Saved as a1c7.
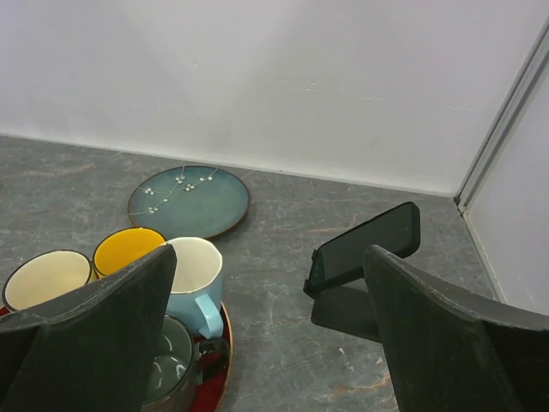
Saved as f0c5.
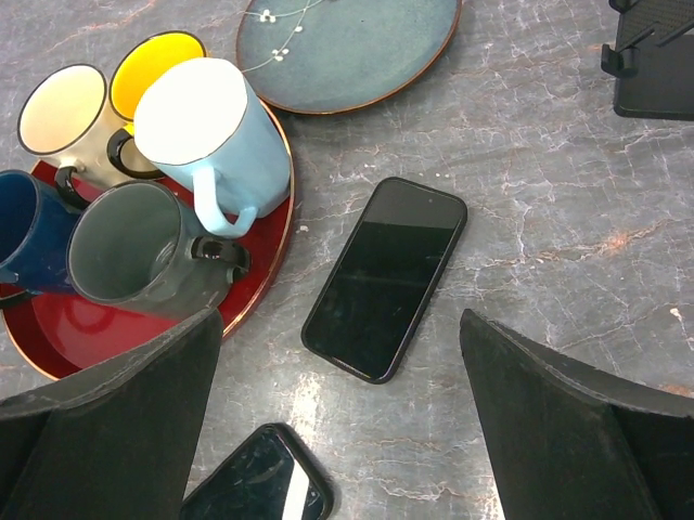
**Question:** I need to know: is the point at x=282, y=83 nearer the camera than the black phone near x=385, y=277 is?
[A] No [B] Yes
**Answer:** [A]

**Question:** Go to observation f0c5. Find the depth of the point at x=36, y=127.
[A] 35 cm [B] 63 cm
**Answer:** [A]

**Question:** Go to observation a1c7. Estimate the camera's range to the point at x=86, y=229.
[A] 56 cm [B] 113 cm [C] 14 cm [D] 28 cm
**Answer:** [A]

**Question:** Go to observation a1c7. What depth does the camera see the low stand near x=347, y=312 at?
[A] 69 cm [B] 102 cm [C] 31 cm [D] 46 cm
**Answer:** [D]

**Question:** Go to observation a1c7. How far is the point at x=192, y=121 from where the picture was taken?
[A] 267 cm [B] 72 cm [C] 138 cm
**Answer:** [B]

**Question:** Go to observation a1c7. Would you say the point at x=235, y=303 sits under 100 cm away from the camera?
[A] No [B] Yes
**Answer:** [B]

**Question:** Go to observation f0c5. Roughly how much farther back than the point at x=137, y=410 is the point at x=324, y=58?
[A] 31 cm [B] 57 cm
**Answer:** [A]

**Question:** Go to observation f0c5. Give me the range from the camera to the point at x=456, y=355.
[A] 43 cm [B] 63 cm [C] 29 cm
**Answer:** [C]

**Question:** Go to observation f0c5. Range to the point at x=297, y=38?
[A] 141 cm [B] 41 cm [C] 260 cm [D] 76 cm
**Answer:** [B]

